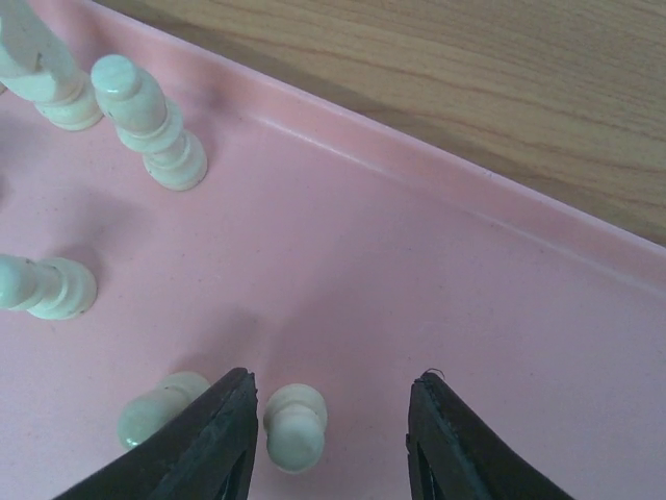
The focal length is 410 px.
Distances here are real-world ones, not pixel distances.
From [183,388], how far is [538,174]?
11.7 cm

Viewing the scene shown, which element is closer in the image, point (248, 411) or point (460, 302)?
point (248, 411)

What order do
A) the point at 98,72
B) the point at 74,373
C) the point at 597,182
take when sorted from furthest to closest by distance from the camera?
the point at 597,182, the point at 74,373, the point at 98,72

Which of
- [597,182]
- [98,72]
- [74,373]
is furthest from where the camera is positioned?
[597,182]

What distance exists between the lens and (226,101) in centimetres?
11.6

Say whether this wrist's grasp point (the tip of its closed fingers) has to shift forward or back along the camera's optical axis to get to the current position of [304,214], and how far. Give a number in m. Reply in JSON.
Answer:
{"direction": "forward", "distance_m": 0.018}

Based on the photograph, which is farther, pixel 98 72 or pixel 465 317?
pixel 465 317

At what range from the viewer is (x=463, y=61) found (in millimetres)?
130

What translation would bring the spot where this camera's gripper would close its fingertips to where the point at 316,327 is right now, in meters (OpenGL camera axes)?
(-0.005, 0.013, -0.013)

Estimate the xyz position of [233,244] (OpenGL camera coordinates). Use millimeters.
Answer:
(-27, 1, -111)

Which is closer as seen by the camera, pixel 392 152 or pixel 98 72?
pixel 98 72

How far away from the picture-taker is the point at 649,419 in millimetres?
110

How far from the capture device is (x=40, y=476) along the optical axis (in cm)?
9.8

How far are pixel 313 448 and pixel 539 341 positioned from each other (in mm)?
69

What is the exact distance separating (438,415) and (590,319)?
0.068 meters

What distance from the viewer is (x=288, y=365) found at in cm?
10.7

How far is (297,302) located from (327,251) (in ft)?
0.053

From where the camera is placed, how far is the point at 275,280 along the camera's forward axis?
0.361ft

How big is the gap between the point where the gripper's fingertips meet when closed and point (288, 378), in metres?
0.017

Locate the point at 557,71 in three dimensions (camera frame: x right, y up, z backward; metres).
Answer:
(0.073, 0.058, -0.131)

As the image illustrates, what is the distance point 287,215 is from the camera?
11.3 centimetres

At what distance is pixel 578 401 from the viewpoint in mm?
110

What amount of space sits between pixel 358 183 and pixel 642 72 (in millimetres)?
105

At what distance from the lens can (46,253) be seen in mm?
107

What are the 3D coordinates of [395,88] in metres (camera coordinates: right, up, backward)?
(0.019, 0.050, -0.126)

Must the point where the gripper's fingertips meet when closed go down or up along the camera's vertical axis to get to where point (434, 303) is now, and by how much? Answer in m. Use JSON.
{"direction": "up", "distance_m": 0.019}

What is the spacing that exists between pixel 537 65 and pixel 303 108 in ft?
0.264
